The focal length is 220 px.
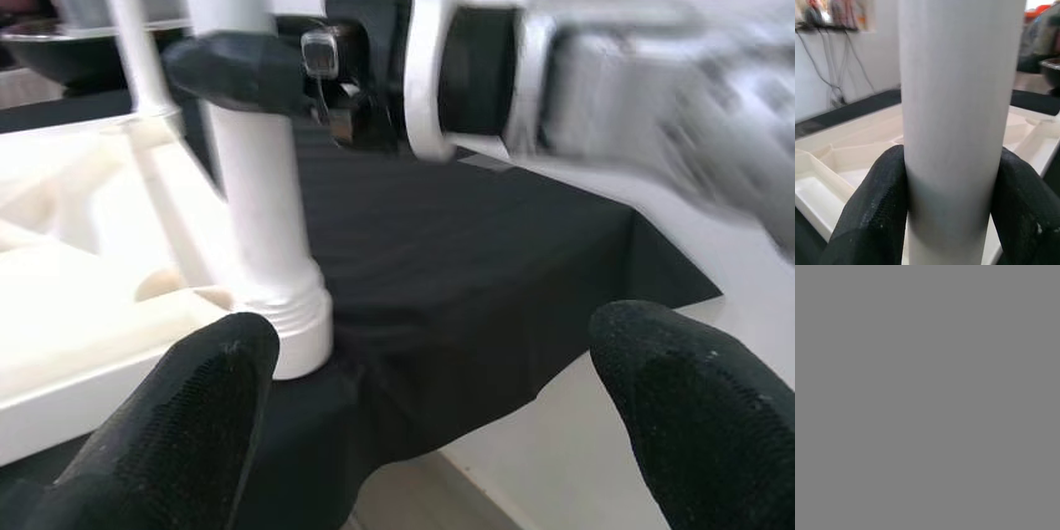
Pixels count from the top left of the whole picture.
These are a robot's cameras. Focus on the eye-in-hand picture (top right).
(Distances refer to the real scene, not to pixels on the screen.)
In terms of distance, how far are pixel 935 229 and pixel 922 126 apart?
0.038 meters

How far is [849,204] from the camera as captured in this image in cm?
6.5

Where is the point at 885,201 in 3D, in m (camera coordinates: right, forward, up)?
(-0.012, 0.062, -0.019)

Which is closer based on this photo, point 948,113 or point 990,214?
point 948,113

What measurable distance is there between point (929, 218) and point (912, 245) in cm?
2.3

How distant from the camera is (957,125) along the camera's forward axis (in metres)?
0.062

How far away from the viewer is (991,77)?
60 millimetres

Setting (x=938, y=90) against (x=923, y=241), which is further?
(x=923, y=241)

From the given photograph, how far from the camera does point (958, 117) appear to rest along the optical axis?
0.061 m

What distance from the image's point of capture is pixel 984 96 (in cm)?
6.1

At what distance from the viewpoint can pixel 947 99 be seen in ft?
0.198

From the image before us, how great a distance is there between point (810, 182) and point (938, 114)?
0.246 metres

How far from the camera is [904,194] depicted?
7.5cm

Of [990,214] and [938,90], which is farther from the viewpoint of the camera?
[990,214]

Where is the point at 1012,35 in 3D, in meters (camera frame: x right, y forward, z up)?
(0.023, 0.060, 0.026)

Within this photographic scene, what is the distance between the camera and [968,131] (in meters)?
0.063

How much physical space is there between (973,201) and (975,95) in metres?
0.035
